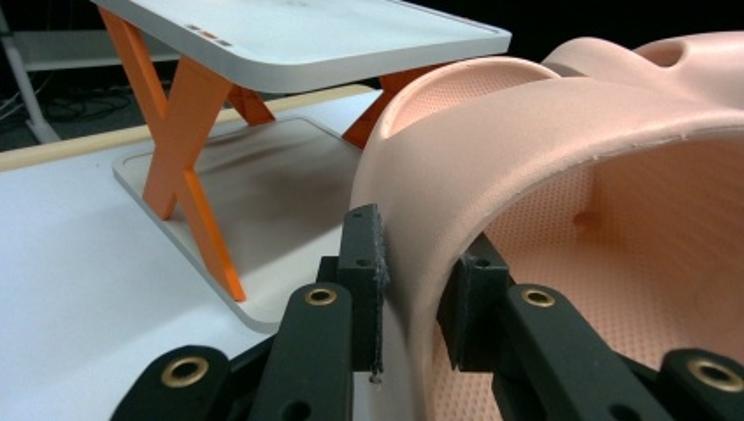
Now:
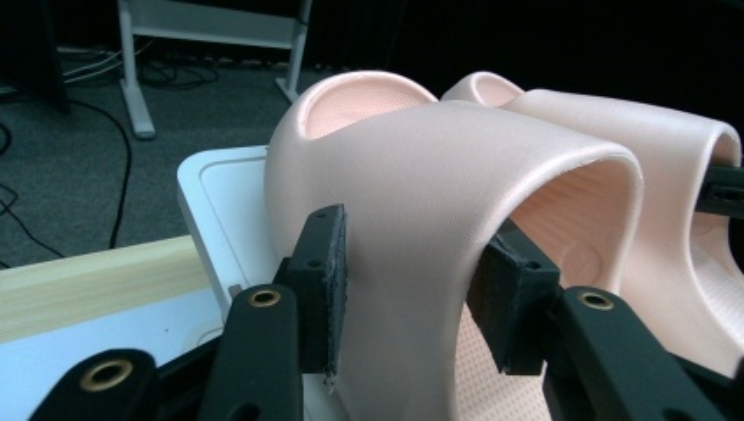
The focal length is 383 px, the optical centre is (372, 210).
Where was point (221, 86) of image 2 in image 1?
[136, 109]
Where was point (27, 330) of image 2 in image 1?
out of view
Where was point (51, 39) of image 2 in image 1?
out of view
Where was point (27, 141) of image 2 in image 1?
out of view
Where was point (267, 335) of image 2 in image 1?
on the gripper
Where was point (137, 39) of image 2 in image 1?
[33, 77]
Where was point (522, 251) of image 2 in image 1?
on the gripper
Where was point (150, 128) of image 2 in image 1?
hidden
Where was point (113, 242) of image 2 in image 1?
hidden
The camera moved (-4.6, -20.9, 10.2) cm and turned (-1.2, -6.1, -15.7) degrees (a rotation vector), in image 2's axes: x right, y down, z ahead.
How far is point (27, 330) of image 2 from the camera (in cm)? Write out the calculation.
Same point in image 1: out of view, so can't triangulate
Depth: about 27.6 cm
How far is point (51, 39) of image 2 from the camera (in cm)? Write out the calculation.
Same point in image 1: out of view, so can't triangulate
Depth: about 110.0 cm
